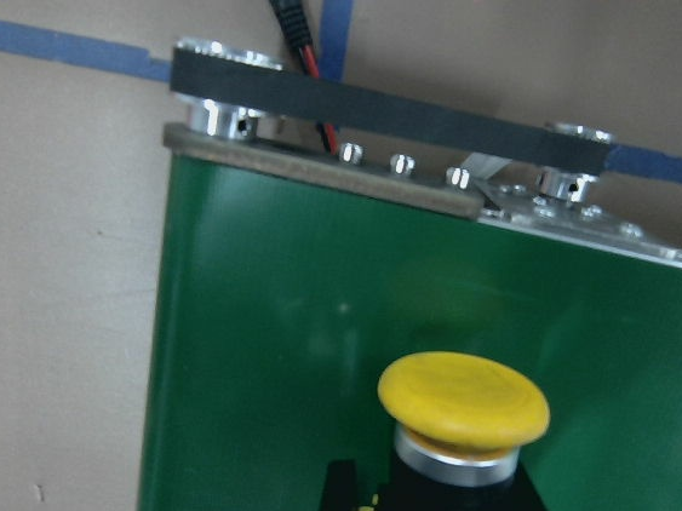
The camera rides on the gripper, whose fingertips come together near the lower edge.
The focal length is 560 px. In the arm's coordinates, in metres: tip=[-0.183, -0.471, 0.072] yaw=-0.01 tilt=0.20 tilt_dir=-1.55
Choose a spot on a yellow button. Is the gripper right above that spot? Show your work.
Yellow button: at (469, 406)
Where the gripper would land: (421, 476)
Error right in the image ≈ 0.009 m
Error up in the image ≈ 0.041 m
Image right, in the arm's axes = (cos(yaw), sin(yaw)) = (cos(-0.01), sin(-0.01)) = (1.000, -0.010)
Image up, in the arm's axes = (-sin(yaw), cos(yaw)) = (0.010, 1.000)
Move = error right * image right + error up * image up = 0.009 * (1.000, -0.010) + 0.041 * (0.010, 1.000) = (0.009, 0.041) m
New position = tip + move = (-0.183, -0.471) + (0.009, 0.041) = (-0.174, -0.430) m
Length of the move = sqrt(0.009^2 + 0.041^2) = 0.042 m
Lined up (within 0.02 m)? 0.042 >= 0.02, so no
